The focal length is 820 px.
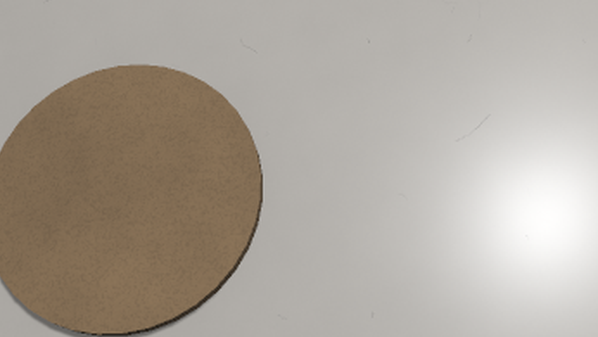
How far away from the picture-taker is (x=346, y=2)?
27.2cm

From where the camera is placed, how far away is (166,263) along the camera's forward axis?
0.795ft

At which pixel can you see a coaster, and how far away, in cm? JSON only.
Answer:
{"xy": [123, 201], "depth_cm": 25.2}

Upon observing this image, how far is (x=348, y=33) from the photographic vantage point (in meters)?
0.27

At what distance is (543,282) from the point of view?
23.0 centimetres

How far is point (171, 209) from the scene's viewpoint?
0.25 m

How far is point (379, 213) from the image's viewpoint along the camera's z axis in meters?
0.24

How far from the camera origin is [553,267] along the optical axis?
0.23 metres

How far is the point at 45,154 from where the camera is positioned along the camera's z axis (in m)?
0.26
